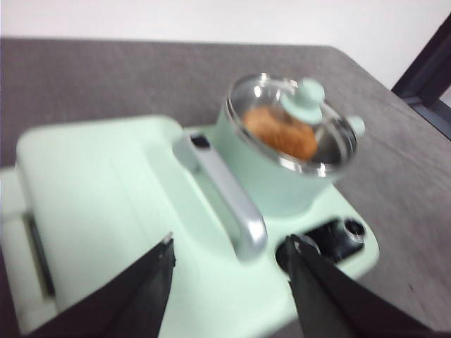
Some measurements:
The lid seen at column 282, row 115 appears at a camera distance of 35.5 centimetres.
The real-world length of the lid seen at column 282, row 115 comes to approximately 15.1 centimetres.
